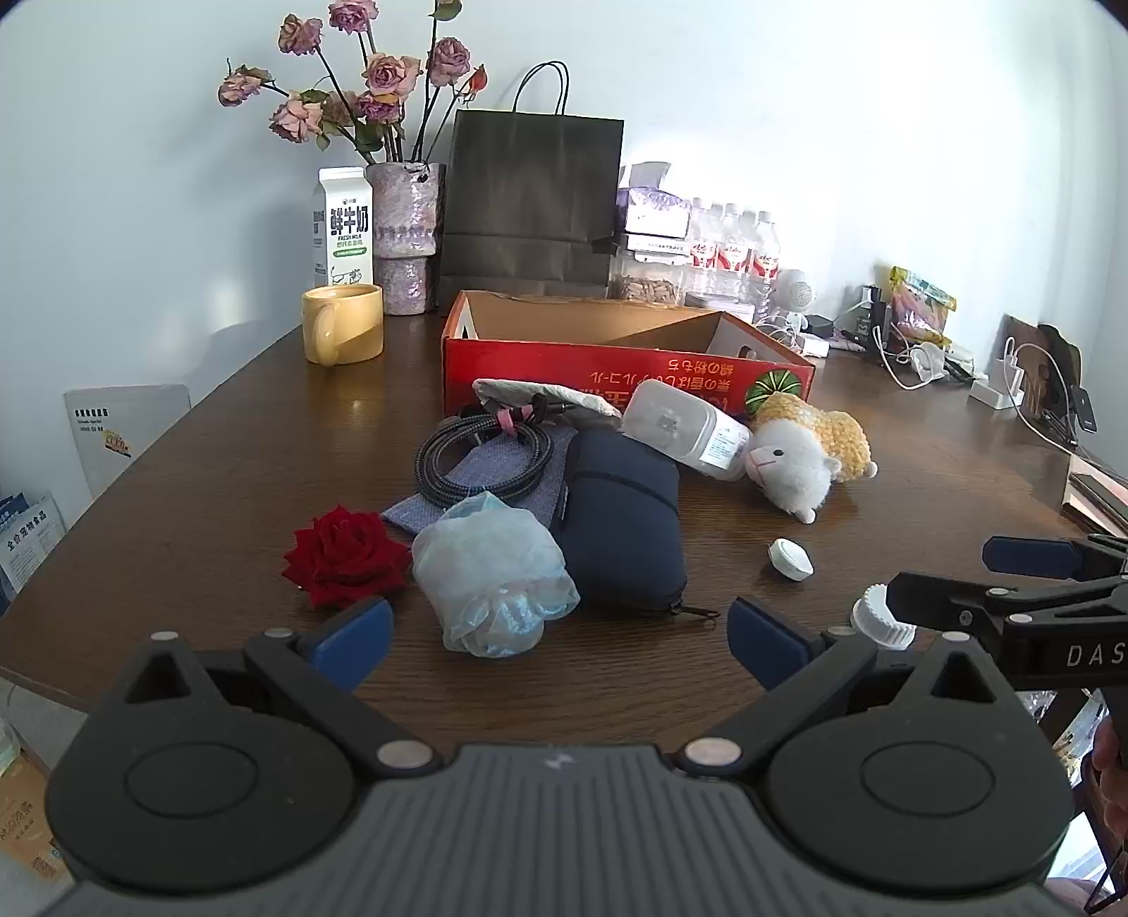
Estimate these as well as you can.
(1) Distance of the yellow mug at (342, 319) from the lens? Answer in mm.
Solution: The depth is 514 millimeters.
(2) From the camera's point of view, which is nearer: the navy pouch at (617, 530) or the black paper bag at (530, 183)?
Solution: The navy pouch, I think.
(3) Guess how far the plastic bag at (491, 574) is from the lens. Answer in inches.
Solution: It's 8.1 inches away.
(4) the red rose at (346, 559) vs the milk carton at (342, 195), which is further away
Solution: The milk carton is the farther one.
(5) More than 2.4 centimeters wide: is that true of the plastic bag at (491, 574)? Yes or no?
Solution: yes
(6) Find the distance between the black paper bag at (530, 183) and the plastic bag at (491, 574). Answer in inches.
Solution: I'd say 26.6 inches.
